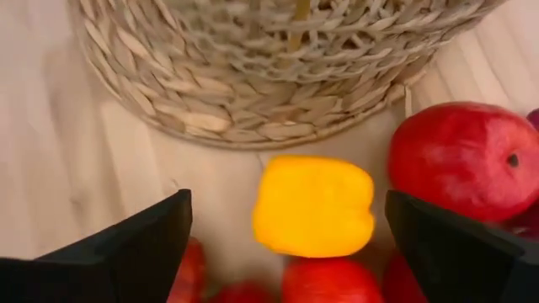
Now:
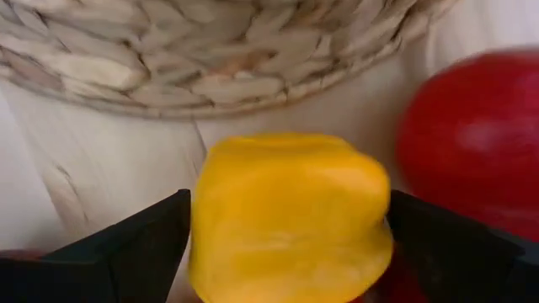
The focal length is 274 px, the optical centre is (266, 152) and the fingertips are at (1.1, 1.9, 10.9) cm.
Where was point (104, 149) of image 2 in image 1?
[202, 168]
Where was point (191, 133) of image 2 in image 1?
[255, 159]
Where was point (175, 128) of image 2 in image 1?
[246, 156]
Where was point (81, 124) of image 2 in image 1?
[190, 153]
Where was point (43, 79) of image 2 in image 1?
[175, 127]
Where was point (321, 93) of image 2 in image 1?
[338, 134]
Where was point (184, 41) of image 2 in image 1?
[255, 104]
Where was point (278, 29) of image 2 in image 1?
[310, 96]
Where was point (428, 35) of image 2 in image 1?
[406, 97]
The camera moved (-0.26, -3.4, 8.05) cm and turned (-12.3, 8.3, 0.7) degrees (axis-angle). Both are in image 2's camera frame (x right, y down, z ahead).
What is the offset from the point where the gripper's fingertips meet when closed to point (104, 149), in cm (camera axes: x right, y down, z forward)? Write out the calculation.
In image 1: (202, 168)
Lens distortion: small
Without the rotation = (202, 168) rotated by (12.3, -8.3, -0.7) degrees = (157, 109)
Shift in x = 157 - 104 = 53 px
Pixels from centre = 157 - 266 = -109 px
Depth = (focal length * move right - pixels from centre * move ahead) / shift = (274 * (-0.26) - (-109) * 8.05) / 53 = (-71.24 - (-877.45)) / 53 = 806.21 / 53 = 15.2 cm
Right of the camera = (x - centre x) * depth / focal length = (104 - 266) * 15.2 / 274 = -9.0 cm
Down from the camera = (y - centre y) * depth / focal length = (149 - 152) * 15.2 / 274 = -0.2 cm
Offset = (right, down, depth) - fingertips = (-9.0, -0.2, 15.2) - (1.1, 1.9, 10.9) = (-10.1, -2.1, 4.3) cm
Between the fingers? no
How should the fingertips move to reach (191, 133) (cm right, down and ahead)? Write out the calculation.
In image 1: (255, 159)
Lens distortion: small
Without the rotation = (255, 159) rotated by (12.3, -8.3, -0.7) degrees = (214, 99)
Shift in y = 99 - 133 = -34 px
Pixels from centre = 99 - 152 = -53 px
Depth = (focal length * move down - pixels from centre * move ahead) / shift = (274 * (-3.4) - (-53) * 8.05) / (-34) = (-931.6 - (-426.65)) / (-34) = -504.95 / (-34) = 14.9 cm
Right of the camera = (x - centre x) * depth / focal length = (191 - 266) * 14.9 / 274 = -4.1 cm
Down from the camera = (y - centre y) * depth / focal length = (133 - 152) * 14.9 / 274 = -1.0 cm
Offset = (right, down, depth) - fingertips = (-4.1, -1.0, 14.9) - (1.1, 1.9, 10.9) = (-5.2, -2.9, 4.0) cm
Between the fingers? no
